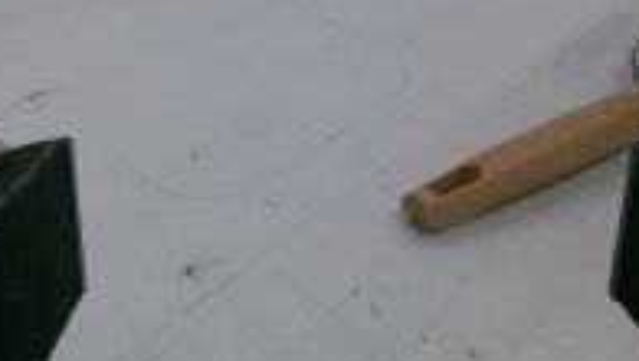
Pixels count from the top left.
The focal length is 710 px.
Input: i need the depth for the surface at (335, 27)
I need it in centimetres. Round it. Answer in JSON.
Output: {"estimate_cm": 37}
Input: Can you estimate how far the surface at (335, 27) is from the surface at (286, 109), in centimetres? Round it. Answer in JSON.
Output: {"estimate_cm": 8}
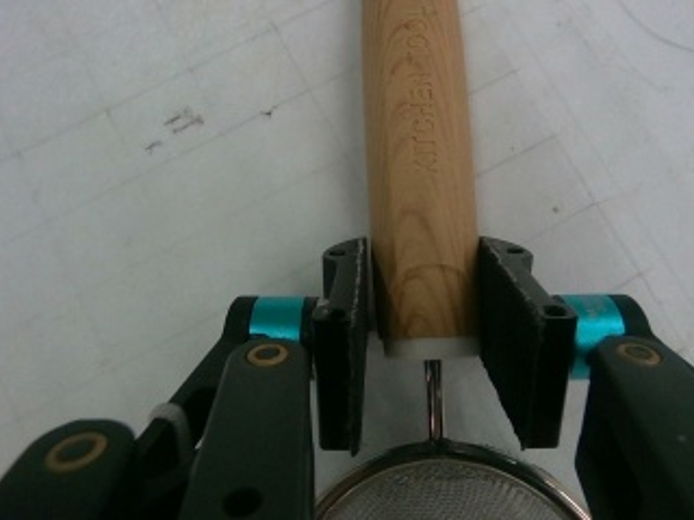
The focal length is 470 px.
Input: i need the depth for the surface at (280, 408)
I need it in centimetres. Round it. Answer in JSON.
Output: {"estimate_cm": 6}
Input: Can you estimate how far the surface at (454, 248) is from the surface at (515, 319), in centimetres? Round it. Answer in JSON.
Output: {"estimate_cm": 2}
